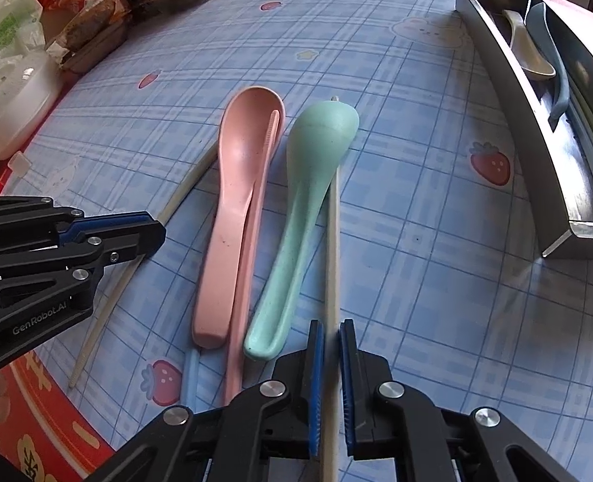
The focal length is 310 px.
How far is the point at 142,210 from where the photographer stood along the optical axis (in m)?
0.193

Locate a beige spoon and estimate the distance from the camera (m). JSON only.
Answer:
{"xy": [531, 53], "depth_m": 0.157}

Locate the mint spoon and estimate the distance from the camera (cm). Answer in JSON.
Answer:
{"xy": [312, 165], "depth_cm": 15.2}

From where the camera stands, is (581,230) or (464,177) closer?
(581,230)

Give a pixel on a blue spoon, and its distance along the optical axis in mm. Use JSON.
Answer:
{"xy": [559, 78], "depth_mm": 139}

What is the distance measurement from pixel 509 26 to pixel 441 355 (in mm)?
310

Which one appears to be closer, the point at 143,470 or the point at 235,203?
the point at 143,470

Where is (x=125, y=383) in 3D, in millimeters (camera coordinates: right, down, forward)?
(-99, 79, 145)

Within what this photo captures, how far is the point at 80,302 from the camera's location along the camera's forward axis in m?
0.106

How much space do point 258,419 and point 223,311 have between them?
74 mm

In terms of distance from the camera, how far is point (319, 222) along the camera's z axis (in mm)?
155

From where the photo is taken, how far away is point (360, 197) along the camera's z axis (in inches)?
6.15

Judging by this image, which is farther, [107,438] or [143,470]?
[107,438]

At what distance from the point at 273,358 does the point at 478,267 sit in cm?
10.2

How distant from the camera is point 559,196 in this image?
0.092 m

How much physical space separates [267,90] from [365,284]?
128 millimetres

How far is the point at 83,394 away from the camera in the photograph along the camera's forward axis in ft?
0.487

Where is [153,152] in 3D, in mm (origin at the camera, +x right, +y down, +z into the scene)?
(-111, -67, 216)

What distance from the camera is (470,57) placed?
18.7cm

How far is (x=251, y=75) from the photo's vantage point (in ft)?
0.746
